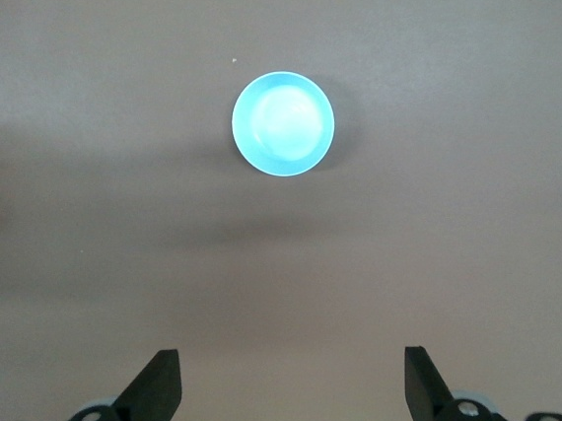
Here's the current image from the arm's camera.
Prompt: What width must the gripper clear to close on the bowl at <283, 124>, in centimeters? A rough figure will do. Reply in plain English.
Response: The span of the bowl at <283, 124> from edge to edge is 12 centimetres.

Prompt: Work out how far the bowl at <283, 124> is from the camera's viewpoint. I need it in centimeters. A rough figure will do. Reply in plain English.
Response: The depth of the bowl at <283, 124> is 48 centimetres.

